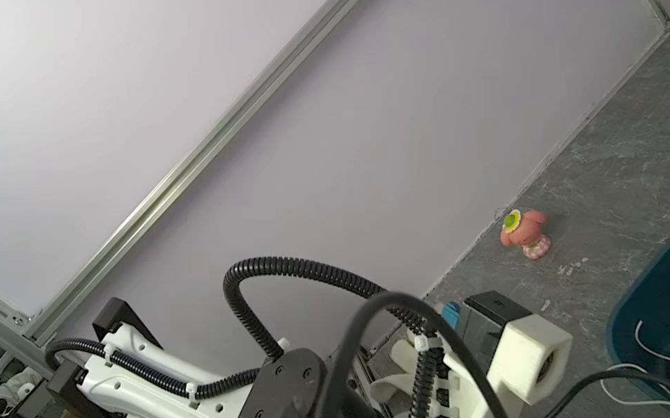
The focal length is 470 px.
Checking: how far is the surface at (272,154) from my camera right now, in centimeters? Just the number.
67.9

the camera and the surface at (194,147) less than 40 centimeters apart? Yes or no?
No

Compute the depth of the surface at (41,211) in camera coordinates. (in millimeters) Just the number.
628

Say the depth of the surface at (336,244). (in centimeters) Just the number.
74.4

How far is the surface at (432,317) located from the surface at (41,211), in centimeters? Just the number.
64.2

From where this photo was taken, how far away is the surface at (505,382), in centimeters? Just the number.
24.0

